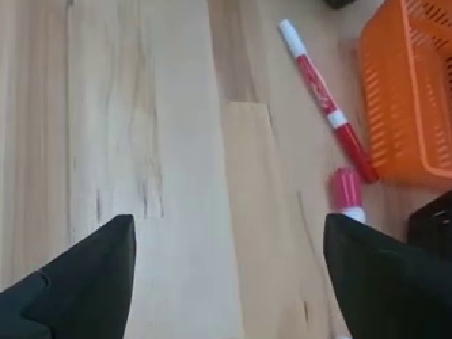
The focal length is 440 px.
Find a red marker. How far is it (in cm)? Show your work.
Pixel: (344, 132)
Edges: (281, 21), (372, 182)
Span in the image = sqrt((372 - 281)^2 + (182 - 21)^2) = 185 px
True span ≈ 13.5 cm
Distance = focal length * true span / span in the image = 440 * 13.5 / 185 = 32.1 cm
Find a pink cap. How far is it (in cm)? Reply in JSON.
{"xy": [344, 179], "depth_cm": 29.7}
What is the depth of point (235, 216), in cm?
27.4
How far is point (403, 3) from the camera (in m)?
0.308
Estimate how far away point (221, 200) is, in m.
0.275
